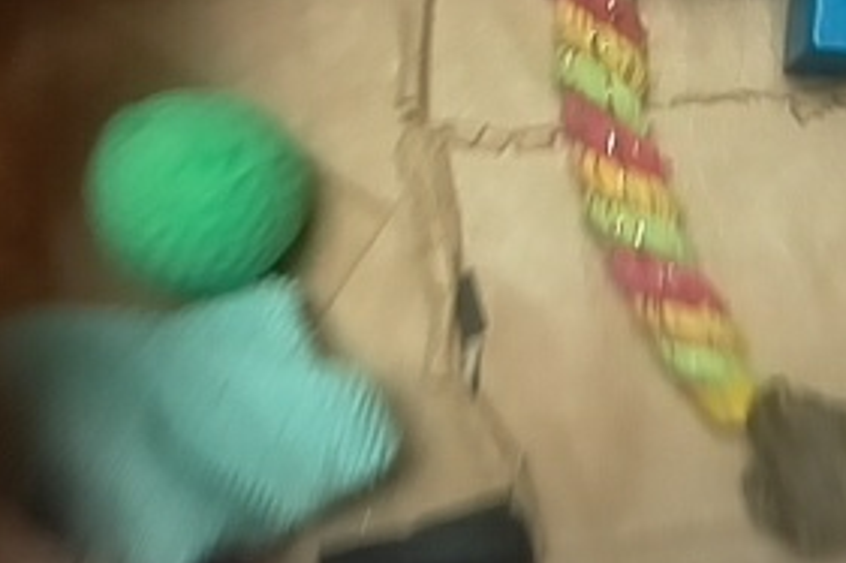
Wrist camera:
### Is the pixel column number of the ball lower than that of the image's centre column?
yes

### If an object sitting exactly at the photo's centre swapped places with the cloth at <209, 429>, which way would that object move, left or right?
left

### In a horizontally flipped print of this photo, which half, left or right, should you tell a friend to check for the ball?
right

